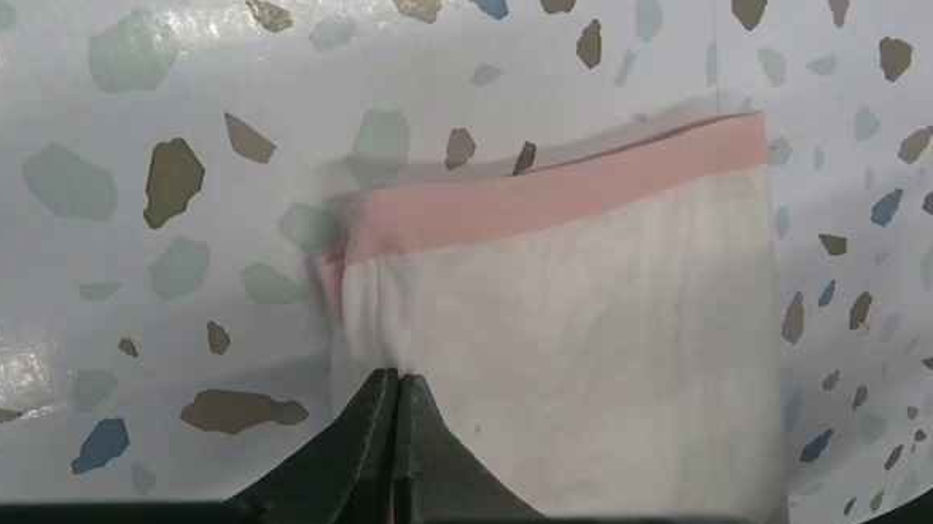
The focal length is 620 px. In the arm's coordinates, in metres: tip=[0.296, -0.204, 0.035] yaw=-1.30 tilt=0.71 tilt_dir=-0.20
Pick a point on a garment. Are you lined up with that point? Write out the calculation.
Garment: at (580, 309)
Going straight down, the gripper lands at: (377, 362)
Offset right in the picture ≈ 0.063 m
Offset up in the picture ≈ 0.010 m
Picture right, in the arm's axes = (cos(yaw), sin(yaw)) = (cos(-1.30), sin(-1.30)) = (0.267, -0.964)
Picture up, in the arm's axes = (-sin(yaw), cos(yaw)) = (0.964, 0.267)
Move = offset right × picture right + offset up × picture up = 0.063 × (0.267, -0.964) + 0.010 × (0.964, 0.267) = (0.026, -0.058) m
New position = tip + move = (0.296, -0.204) + (0.026, -0.058) = (0.322, -0.262) m
Length of the move = √(0.026² + (-0.058)²) = 0.064 m
Lined up (within 0.02 m)? 0.064 ≥ 0.02, so no
